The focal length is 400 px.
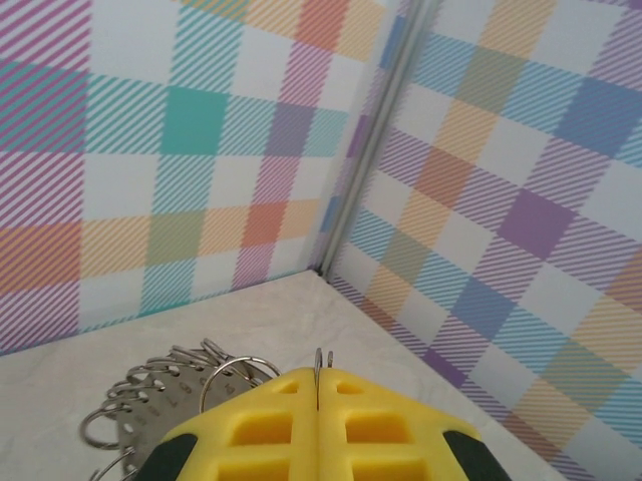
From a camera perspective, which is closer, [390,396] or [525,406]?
[390,396]

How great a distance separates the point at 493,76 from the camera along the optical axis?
0.639 meters

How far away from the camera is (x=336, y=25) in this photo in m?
0.598

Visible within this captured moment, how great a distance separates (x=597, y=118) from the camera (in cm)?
55.6

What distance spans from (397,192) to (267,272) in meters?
0.308

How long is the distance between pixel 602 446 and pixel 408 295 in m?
0.384

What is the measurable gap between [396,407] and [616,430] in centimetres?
72.7

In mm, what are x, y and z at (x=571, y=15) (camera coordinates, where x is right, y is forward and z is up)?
(365, 557, 324)

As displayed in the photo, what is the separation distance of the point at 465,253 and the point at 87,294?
613mm

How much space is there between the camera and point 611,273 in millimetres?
571

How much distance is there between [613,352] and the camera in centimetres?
58.1

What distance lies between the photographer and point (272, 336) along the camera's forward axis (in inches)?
25.64

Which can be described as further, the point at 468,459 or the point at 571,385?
the point at 571,385

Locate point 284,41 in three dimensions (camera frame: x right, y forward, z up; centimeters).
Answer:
(-4.3, 54.7, 28.0)

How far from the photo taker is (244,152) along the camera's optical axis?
23.68 inches

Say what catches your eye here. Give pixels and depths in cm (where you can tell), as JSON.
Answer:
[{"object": "corner post", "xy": [376, 150], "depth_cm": 79.3}, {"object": "keyring", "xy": [319, 362]}]

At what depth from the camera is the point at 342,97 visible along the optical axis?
0.693 metres
